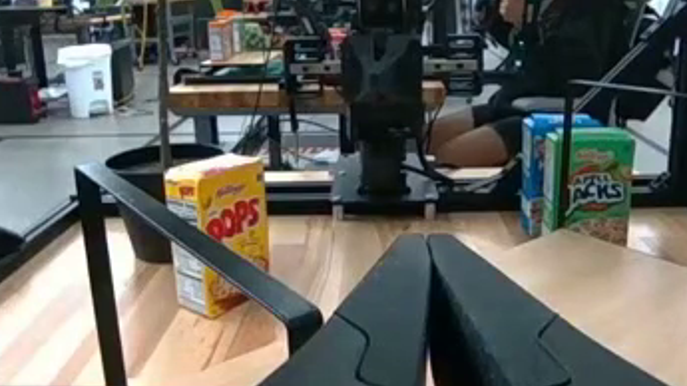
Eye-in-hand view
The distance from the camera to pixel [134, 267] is 653 mm.
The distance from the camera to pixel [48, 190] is 3673 mm.
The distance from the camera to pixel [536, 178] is 667 mm.
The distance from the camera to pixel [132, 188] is 281 mm.
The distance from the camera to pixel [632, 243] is 660 mm.
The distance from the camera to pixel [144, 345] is 510 mm.
